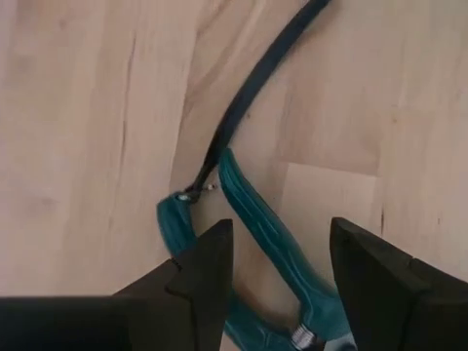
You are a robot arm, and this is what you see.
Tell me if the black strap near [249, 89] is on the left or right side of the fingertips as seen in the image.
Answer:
left
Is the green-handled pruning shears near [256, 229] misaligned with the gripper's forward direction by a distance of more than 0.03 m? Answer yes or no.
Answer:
No
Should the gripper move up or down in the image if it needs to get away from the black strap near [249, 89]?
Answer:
down
